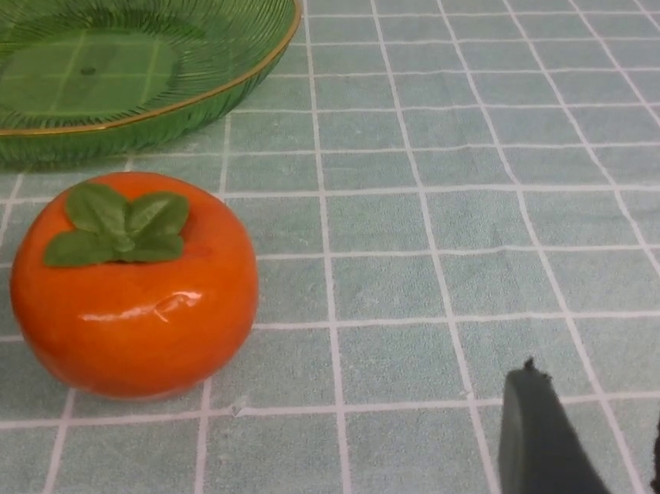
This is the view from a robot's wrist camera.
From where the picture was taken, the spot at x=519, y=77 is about 0.424 m away.
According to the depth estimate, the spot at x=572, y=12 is 0.484 m from the camera.
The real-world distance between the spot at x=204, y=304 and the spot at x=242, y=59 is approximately 0.236 m.
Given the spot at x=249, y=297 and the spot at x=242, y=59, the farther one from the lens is the spot at x=242, y=59.
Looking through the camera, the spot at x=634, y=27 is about 0.470 m away.
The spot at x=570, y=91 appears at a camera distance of 0.413 m.
